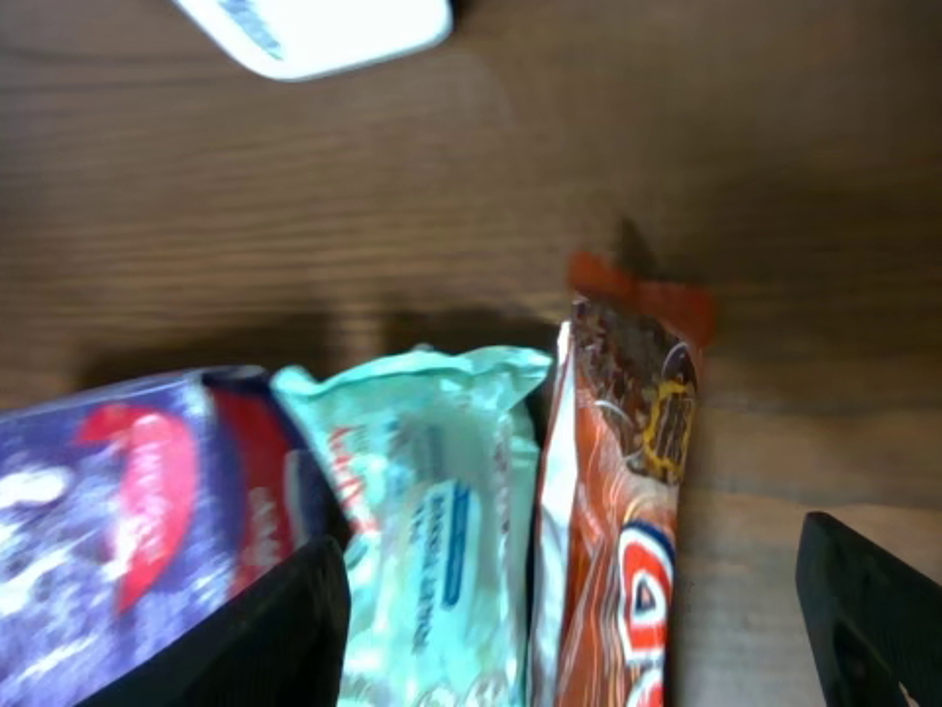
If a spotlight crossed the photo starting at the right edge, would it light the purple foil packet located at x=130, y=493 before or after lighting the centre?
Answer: after
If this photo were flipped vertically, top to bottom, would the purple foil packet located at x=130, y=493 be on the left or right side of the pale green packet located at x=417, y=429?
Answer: left
